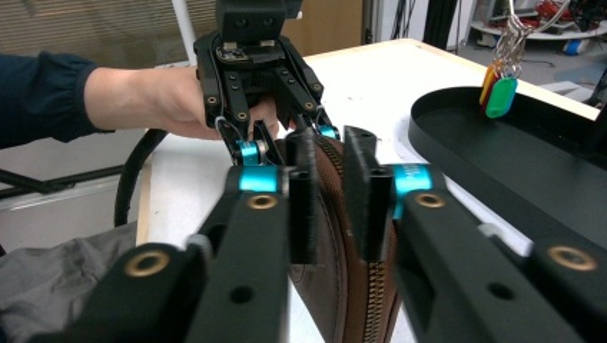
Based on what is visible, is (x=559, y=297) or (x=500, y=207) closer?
(x=559, y=297)

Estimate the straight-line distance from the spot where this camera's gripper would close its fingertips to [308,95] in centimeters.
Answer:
11.9

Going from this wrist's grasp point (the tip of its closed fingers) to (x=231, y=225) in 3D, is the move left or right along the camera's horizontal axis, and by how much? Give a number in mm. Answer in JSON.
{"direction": "left", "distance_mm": 24}

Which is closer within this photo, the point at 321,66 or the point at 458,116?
the point at 458,116

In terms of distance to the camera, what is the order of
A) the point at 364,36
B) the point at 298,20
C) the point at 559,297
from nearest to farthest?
the point at 559,297
the point at 298,20
the point at 364,36

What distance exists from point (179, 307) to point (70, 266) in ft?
1.293

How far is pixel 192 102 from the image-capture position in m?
0.247

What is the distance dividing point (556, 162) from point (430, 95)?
14.9cm

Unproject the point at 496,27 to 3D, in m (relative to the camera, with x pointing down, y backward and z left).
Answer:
(-1.185, -2.522, -1.585)

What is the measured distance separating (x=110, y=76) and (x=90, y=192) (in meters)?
1.388

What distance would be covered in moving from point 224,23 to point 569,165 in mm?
339

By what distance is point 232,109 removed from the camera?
19.1 centimetres

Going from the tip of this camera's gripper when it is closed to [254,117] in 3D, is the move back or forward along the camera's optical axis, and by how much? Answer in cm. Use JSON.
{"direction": "forward", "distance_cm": 12.4}

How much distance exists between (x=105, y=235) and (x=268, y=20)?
354 mm

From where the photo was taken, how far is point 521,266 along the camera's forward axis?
2.37 inches

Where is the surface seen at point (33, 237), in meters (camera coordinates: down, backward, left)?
(0.259, -1.215, 1.060)

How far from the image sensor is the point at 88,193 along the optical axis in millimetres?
1410

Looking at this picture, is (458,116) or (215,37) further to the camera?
(458,116)

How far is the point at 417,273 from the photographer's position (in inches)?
2.89

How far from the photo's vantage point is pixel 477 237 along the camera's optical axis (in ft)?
0.206

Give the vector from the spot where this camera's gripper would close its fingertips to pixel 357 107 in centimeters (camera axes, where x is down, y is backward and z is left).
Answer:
(-9.8, -32.2, -6.7)

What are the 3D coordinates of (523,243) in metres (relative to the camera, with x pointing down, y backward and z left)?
(0.055, -0.235, -0.169)

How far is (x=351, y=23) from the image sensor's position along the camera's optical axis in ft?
5.945

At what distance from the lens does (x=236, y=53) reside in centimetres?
22.1

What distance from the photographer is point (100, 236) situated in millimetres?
404

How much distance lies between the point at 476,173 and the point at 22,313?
44.4cm

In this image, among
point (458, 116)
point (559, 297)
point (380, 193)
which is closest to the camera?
point (559, 297)
